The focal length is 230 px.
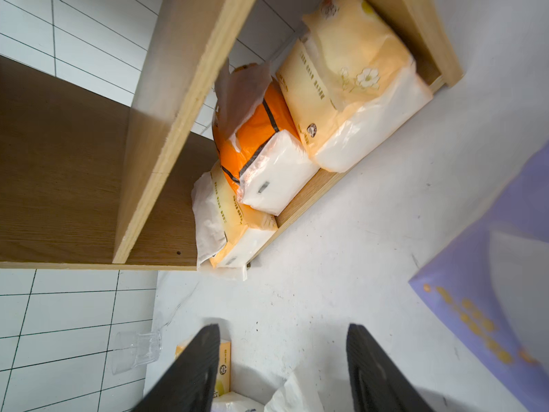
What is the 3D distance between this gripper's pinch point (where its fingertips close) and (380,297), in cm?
13.3

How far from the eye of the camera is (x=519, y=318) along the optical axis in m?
0.129

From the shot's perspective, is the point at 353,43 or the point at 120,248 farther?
the point at 120,248

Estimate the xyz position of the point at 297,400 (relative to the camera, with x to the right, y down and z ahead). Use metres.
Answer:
(0.018, 0.143, 0.181)

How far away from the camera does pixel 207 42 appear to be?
13.0cm

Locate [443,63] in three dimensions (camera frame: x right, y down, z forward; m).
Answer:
(0.120, -0.094, 0.158)

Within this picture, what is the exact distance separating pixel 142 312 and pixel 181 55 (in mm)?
741

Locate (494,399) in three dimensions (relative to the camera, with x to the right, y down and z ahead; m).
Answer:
(0.132, 0.108, 0.132)

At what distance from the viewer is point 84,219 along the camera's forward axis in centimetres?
26.0

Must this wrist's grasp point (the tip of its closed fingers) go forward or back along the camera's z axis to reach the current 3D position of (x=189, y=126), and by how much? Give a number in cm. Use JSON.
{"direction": "forward", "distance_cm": 6.3}

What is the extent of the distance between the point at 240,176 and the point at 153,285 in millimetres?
667

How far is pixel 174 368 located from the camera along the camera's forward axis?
0.235 feet

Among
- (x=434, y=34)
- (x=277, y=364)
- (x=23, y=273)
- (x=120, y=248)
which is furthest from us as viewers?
(x=23, y=273)

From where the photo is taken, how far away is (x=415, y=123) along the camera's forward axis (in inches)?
7.69

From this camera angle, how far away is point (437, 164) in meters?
0.177

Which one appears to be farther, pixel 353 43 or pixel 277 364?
pixel 277 364

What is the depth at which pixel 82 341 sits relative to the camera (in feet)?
2.009

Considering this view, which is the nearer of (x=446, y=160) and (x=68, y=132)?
(x=446, y=160)

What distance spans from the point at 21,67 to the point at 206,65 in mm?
322

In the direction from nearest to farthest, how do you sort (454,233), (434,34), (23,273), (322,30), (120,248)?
(434,34)
(454,233)
(322,30)
(120,248)
(23,273)

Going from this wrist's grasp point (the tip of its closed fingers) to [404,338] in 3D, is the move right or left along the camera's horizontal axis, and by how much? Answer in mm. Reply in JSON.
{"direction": "right", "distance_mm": 96}

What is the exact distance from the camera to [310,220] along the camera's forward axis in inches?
10.63

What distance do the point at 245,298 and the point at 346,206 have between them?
20.9 centimetres

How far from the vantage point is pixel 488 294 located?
0.141 m

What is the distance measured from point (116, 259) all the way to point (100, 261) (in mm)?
15

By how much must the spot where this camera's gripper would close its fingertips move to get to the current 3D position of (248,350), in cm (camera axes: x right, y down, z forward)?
(-4.0, 13.5, 22.6)

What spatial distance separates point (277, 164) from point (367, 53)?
0.107 meters
